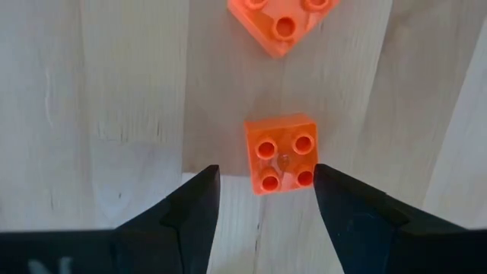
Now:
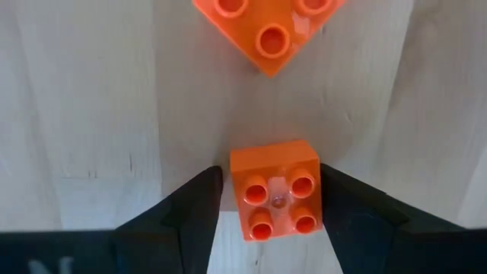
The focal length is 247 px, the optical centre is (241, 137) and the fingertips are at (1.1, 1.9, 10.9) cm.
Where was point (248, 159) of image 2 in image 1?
[260, 123]
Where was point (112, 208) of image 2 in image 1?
[137, 169]
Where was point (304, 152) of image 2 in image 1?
[305, 118]
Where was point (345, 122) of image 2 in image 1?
[338, 101]
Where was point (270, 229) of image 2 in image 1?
[277, 181]
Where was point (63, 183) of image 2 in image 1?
[98, 144]
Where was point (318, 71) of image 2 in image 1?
[317, 58]
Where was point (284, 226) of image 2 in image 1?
[288, 180]
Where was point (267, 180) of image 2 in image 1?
[275, 140]
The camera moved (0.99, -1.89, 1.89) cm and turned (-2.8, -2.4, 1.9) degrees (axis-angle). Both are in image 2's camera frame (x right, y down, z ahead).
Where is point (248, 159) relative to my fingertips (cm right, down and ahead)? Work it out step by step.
Match in image 1: (260, 123)
Lens distortion: small
Corrected for the turn = (260, 123) rotated by (2.8, 2.4, -1.9) degrees = (270, 110)
Shift in y = 110 - 159 = -49 px
Pixels from centre = 110 - 137 = -27 px
Depth = (focal length * move down - pixels from centre * move ahead) / shift = (247 * (-1.89) - (-27) * 1.89) / (-49) = (-466.83 - (-51.03)) / (-49) = -415.8 / (-49) = 8.5 cm
Right of the camera = (x - centre x) * depth / focal length = (248 - 241) * 8.5 / 247 = 0.2 cm
Down from the camera = (y - centre y) * depth / focal length = (159 - 137) * 8.5 / 247 = 0.8 cm
From the fingertips = (right, down, depth) - fingertips = (0.2, 0.8, 8.5) - (1.1, 1.9, 10.9) = (-0.9, -1.1, -2.4) cm
If I closed now, would that point be between the fingertips? no
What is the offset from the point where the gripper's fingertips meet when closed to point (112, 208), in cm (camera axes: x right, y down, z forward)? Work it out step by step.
Match in image 1: (137, 169)
Lens distortion: small
Corrected for the turn = (137, 169) rotated by (2.8, 2.4, -1.9) degrees = (150, 160)
Shift in y = 160 - 208 = -48 px
Pixels from centre = 160 - 137 = 23 px
Depth = (focal length * move down - pixels from centre * move ahead) / shift = (247 * (-1.89) - 23 * 1.89) / (-48) = (-466.83 - 43.47) / (-48) = -510.3 / (-48) = 10.6 cm
Right of the camera = (x - centre x) * depth / focal length = (112 - 241) * 10.6 / 247 = -5.5 cm
Down from the camera = (y - centre y) * depth / focal length = (208 - 137) * 10.6 / 247 = 3.0 cm
From the fingertips = (right, down, depth) - fingertips = (-5.5, 3.0, 10.6) - (1.1, 1.9, 10.9) = (-6.6, 1.1, -0.3) cm
If I closed now, would that point be between the fingertips? no
